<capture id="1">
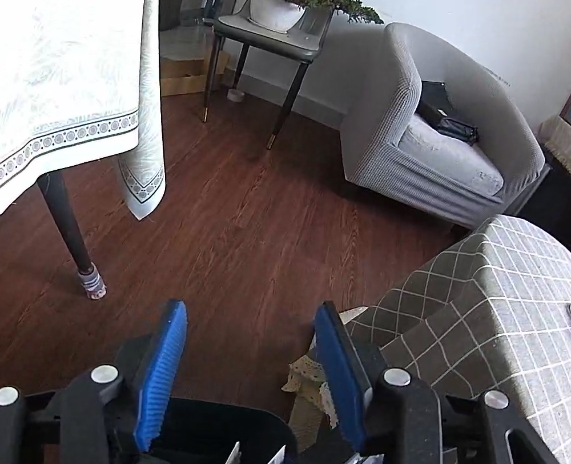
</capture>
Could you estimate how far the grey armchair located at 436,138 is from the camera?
approximately 110.5 cm

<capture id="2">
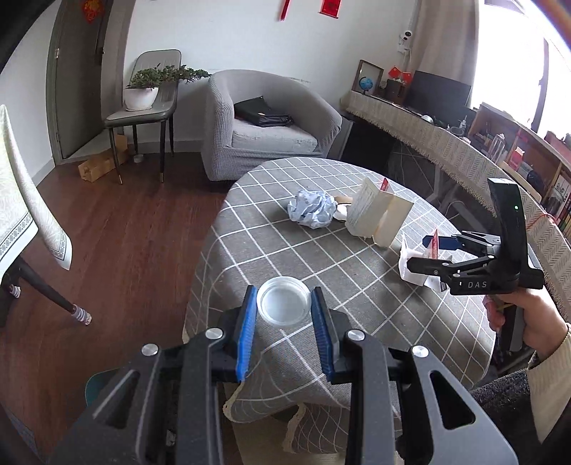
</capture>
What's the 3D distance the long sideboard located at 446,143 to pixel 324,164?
approximately 80.1 cm

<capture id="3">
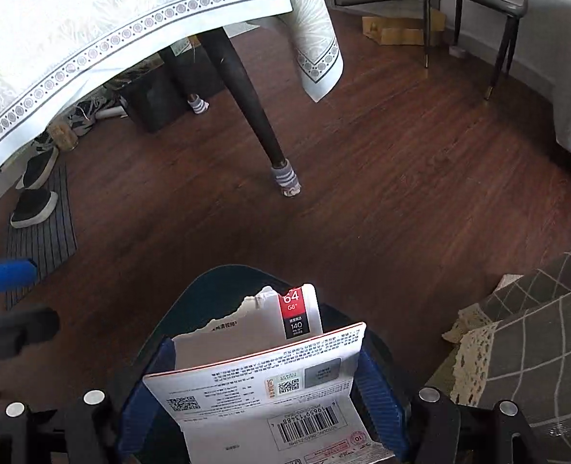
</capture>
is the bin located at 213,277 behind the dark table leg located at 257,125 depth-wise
no

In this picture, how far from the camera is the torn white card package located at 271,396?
approximately 9.5 cm

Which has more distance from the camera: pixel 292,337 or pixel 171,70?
pixel 171,70

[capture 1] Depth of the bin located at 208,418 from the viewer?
approximately 40.5 cm

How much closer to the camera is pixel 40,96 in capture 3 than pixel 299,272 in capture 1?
76.9 cm

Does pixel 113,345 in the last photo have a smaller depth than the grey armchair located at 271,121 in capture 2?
yes

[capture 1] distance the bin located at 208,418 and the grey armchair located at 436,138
approximately 109.2 cm

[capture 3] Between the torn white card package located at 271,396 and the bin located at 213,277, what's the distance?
approximately 20.3 cm

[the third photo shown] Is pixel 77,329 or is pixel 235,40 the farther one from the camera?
pixel 235,40

